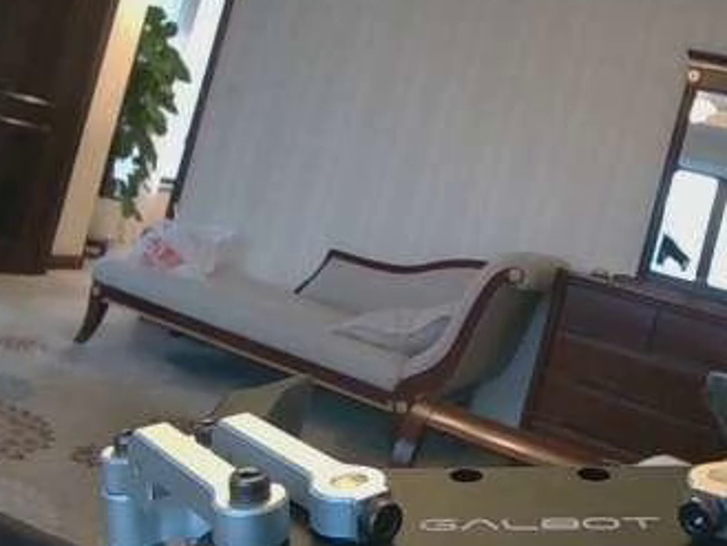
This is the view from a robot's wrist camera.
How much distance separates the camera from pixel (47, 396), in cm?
324.6 cm
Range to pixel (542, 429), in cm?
336.7 cm
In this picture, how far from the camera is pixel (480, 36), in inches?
157.3 in
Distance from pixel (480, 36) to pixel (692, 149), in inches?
44.4 in
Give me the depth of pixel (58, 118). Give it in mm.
4870 mm
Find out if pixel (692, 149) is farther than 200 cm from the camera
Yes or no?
yes
